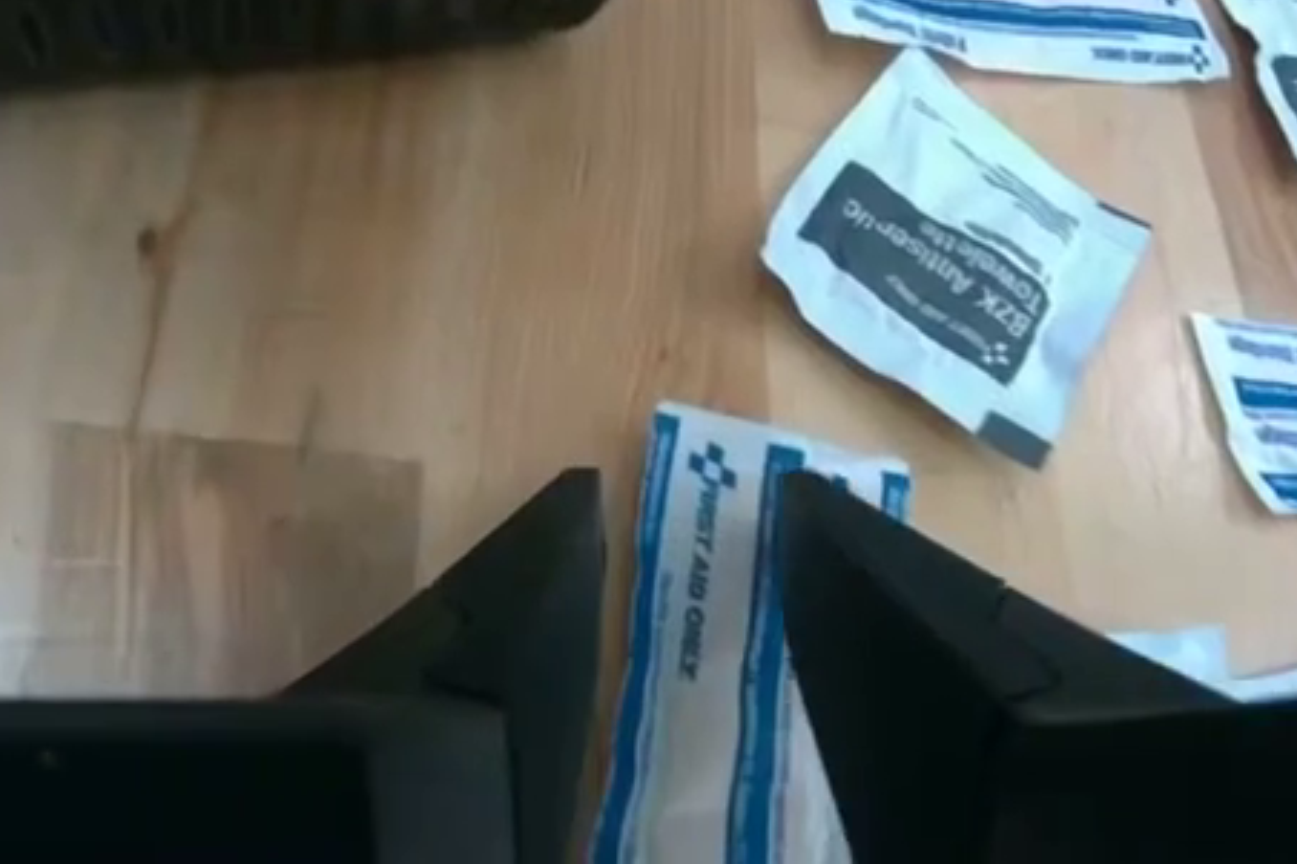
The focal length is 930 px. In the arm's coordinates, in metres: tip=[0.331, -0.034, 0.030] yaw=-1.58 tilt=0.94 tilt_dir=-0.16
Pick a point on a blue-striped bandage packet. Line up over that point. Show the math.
Blue-striped bandage packet: at (704, 664)
Where the gripper would land: (682, 531)
Gap right in the picture ≈ 0.003 m
Gap up in the picture ≈ -0.015 m
Picture right, in the arm's axes = (cos(yaw), sin(yaw)) = (cos(-1.58), sin(-1.58)) = (-0.009, -1.000)
Picture up, in the arm's axes = (-sin(yaw), cos(yaw)) = (1.000, -0.009)
Move = gap right * picture right + gap up * picture up = 0.003 * (-0.009, -1.000) + (-0.015) * (1.000, -0.009) = (-0.015, -0.003) m
Goal = tip + move = (0.331, -0.034) + (-0.015, -0.003) = (0.316, -0.037) m
Distance to move = sqrt((-0.015)^2 + (-0.003)^2) = 0.015 m
Lined up to begin with (within 0.02 m)? 0.015 < 0.02, so yes
